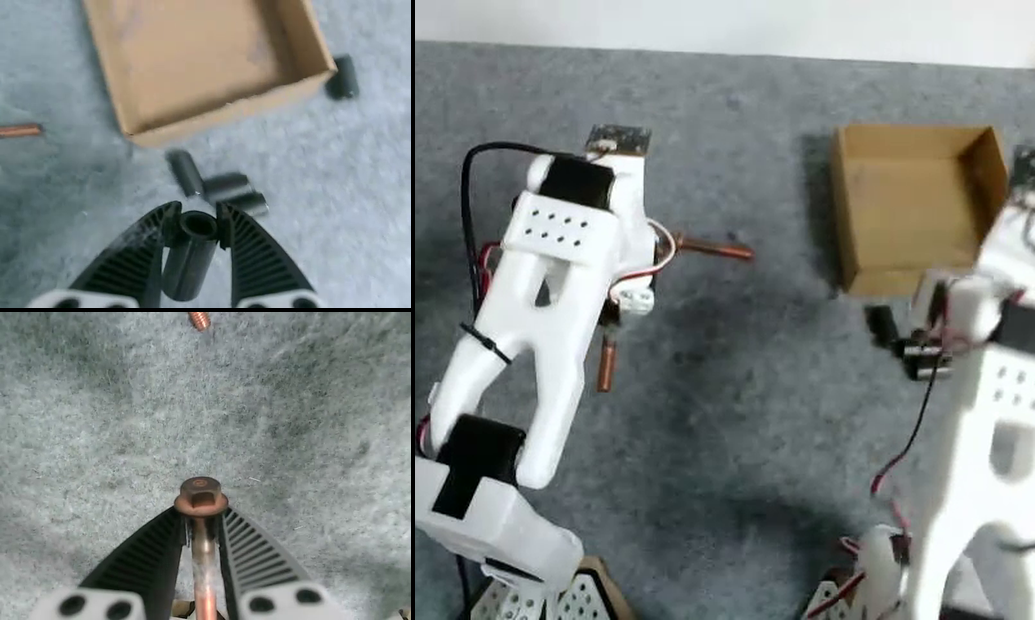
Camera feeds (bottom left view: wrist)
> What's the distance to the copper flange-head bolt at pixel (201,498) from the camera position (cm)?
11cm.
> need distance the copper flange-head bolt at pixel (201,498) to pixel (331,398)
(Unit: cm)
12cm.
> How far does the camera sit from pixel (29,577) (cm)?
26cm.
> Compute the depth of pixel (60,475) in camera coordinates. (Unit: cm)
21cm.
